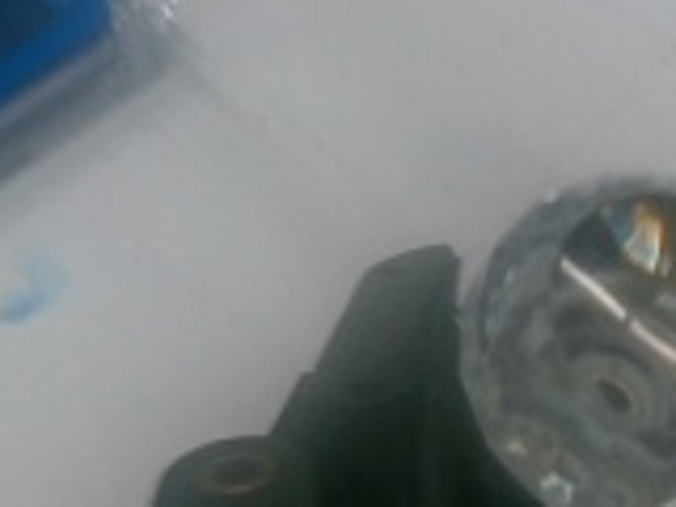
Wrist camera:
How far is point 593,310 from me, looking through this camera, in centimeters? 8.4
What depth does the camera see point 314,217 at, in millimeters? 166
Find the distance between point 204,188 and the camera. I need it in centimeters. 17.0
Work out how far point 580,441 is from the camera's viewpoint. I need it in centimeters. 8.1
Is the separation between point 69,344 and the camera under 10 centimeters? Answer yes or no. No.
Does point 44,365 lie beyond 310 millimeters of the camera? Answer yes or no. No.
